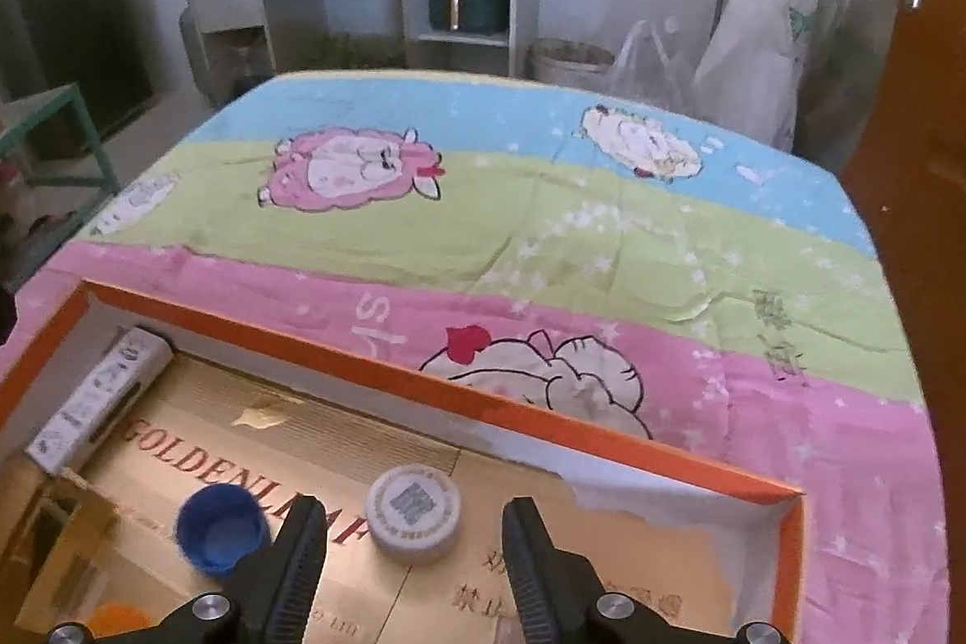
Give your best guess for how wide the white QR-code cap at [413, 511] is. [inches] 1.1 inches
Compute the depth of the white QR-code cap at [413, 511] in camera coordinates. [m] 0.146 meters
